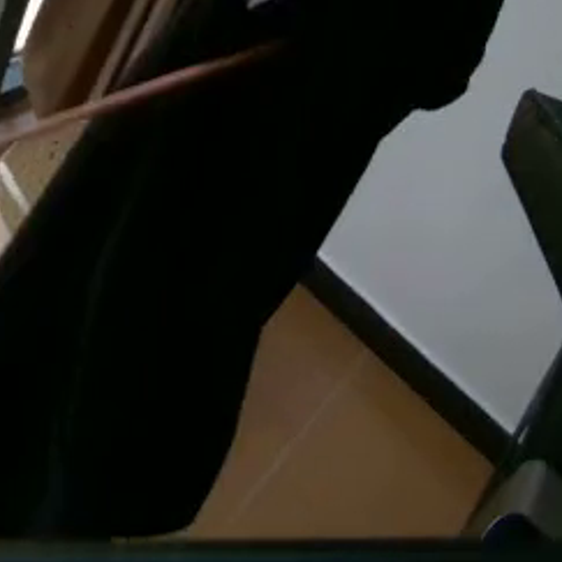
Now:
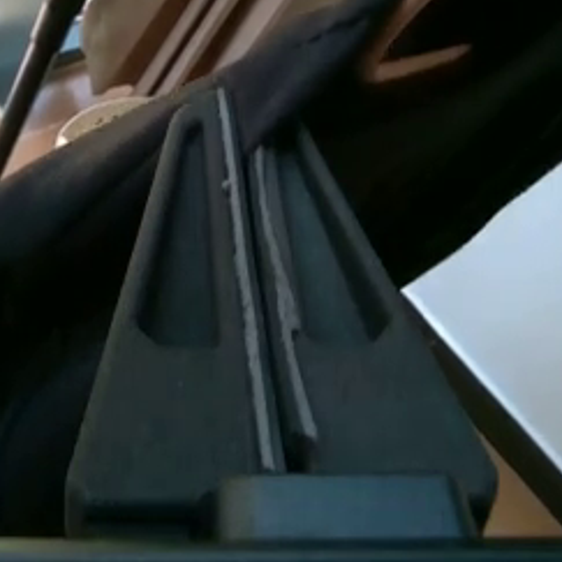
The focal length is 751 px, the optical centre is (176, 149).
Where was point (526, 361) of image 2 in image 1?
[473, 336]
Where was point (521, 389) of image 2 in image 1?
[473, 363]
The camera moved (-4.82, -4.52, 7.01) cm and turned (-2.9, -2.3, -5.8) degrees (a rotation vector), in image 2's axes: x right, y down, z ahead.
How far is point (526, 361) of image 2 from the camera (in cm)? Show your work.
Match in image 1: (473, 336)
Lens distortion: small
With the camera's turn undone = (473, 336) rotated by (2.9, 2.3, 5.8) degrees = (486, 329)
Parallax in x = 486 - 526 = -40 px
Pixels from centre = 486 - 176 = 310 px
Depth = (focal length * move right - pixels from centre * move ahead) / parallax = (751 * (-4.82) - 310 * 7.01) / (-40) = (-3619.82 - 2173.1) / (-40) = -5792.92 / (-40) = 144.8 cm
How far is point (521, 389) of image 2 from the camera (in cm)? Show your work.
Match in image 1: (473, 363)
Lens distortion: small
With the camera's turn undone = (473, 363) rotated by (2.9, 2.3, 5.8) degrees = (482, 356)
Parallax in x = 482 - 521 = -39 px
Pixels from centre = 482 - 176 = 306 px
Depth = (focal length * move right - pixels from centre * move ahead) / parallax = (751 * (-4.82) - 306 * 7.01) / (-39) = (-3619.82 - 2145.06) / (-39) = -5764.88 / (-39) = 147.8 cm
